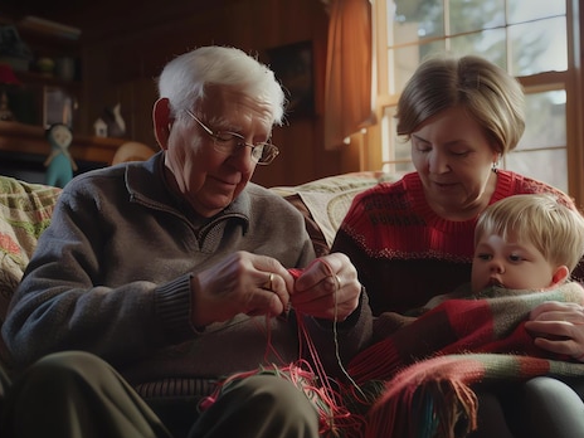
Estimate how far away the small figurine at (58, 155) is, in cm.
387.9
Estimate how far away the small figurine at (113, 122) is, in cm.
481.6
